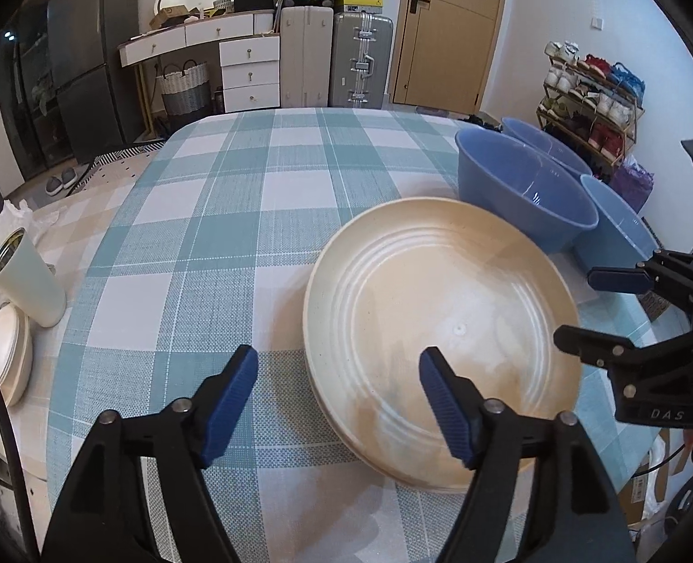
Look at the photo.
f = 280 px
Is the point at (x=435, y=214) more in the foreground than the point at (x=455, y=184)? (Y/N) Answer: Y
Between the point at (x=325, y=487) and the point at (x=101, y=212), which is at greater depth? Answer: The point at (x=101, y=212)
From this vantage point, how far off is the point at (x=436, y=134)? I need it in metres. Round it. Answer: 0.50 m
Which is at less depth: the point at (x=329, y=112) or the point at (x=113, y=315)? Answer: The point at (x=113, y=315)
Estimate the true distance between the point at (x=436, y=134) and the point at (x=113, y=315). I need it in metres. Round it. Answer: 0.61 m
